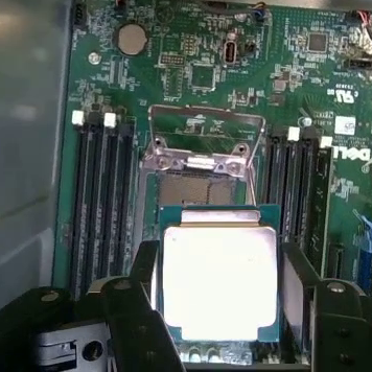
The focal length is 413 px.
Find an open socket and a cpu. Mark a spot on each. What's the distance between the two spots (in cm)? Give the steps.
Open socket: at (202, 185), depth: about 26.7 cm
Cpu: at (218, 273), depth: about 13.4 cm
Gap across the image: about 1.0 cm
Depth gap = 26.7 - 13.4 = 13.3 cm
Straight-line distance = sqrt(gap across the image^2 + depth gap^2) = sqrt(1.0^2 + 13.3^2) = 13.3 cm
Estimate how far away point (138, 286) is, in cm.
10.3
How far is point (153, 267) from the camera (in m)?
0.12
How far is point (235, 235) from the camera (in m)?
0.14
